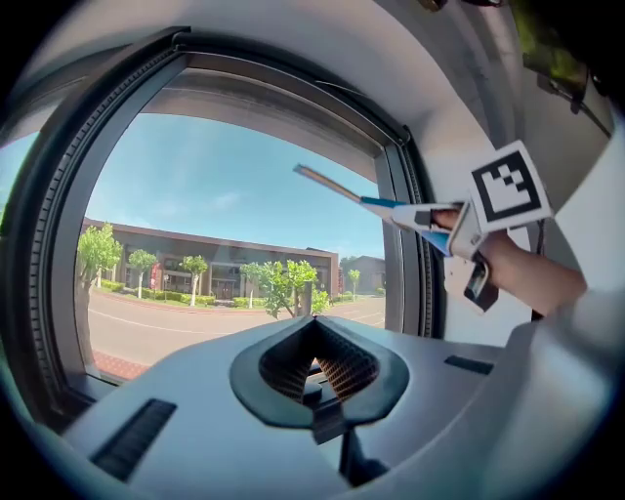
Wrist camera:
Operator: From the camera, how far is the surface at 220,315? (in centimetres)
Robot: 31.6
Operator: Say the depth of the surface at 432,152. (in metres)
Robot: 0.392
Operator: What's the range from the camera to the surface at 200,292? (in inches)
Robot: 12.1
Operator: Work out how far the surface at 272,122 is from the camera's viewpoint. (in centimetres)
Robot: 39.2
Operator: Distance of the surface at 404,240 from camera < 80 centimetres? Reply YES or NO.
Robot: YES.
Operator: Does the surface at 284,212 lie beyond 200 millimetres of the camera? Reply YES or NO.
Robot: YES.
